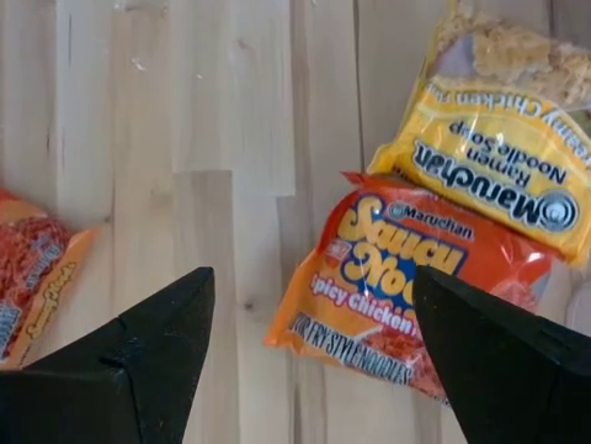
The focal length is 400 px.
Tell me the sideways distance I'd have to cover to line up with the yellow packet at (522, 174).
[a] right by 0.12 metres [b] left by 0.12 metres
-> a
